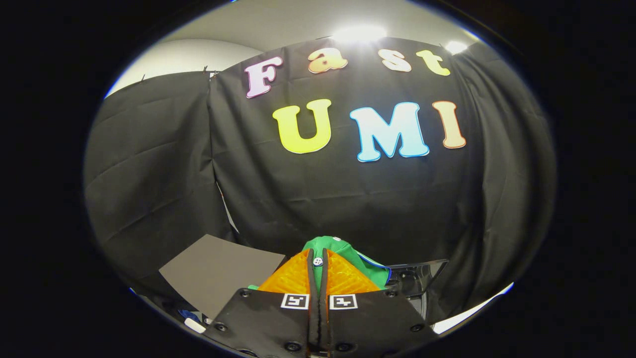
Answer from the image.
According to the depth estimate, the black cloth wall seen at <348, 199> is 84.4cm from the camera.
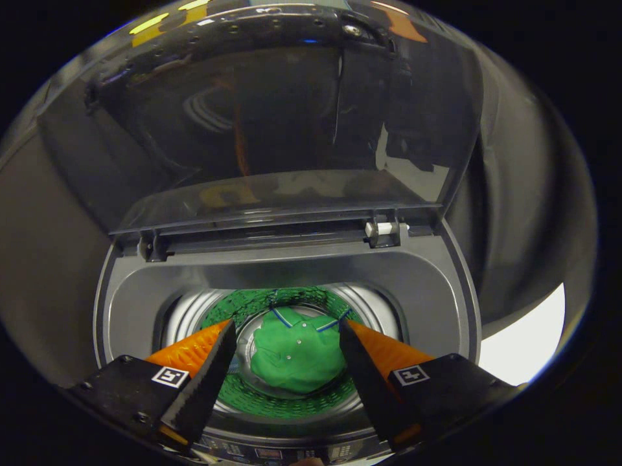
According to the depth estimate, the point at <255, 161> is 13.5cm from the camera.
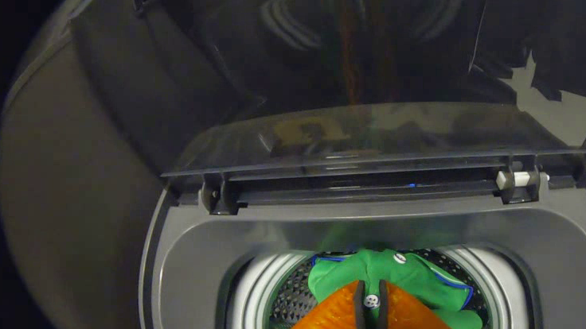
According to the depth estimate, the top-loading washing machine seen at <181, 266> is 20.0cm from the camera.
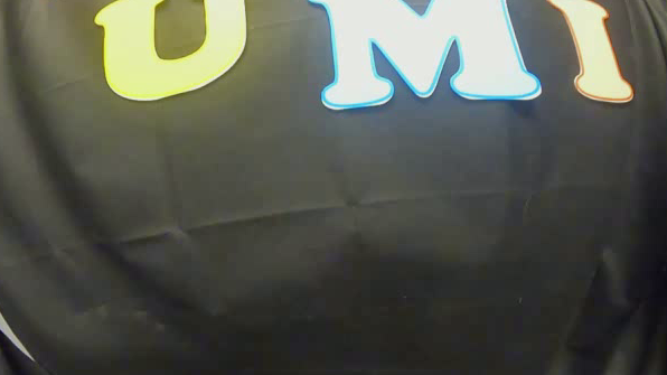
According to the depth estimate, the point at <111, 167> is 61.0cm from the camera.
